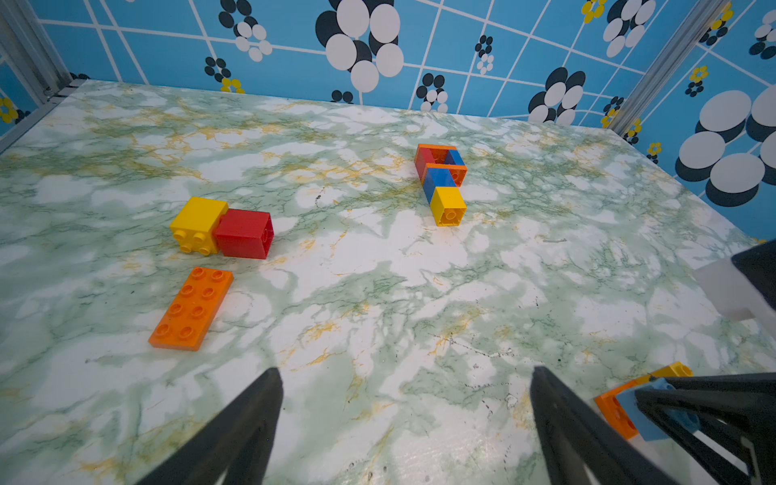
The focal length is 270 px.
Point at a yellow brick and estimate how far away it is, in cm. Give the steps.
Position in the image: (197, 224)
Edges: (190, 251), (203, 198)
Apparent size = sqrt((203 - 190)^2 + (251 - 198)^2) = 55 px
Real size ≈ 5.0 cm
Distance = focal length * real size / apparent size = 270 * 5.0 / 55 = 24.5 cm
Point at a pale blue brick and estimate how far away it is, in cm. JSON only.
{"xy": [644, 419], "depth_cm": 21.5}
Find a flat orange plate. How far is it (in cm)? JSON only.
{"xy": [191, 308], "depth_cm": 22.2}
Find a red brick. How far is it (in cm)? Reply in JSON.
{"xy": [246, 233], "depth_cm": 25.6}
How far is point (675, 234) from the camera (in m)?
0.47
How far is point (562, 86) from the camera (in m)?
0.68
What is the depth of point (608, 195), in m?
0.51
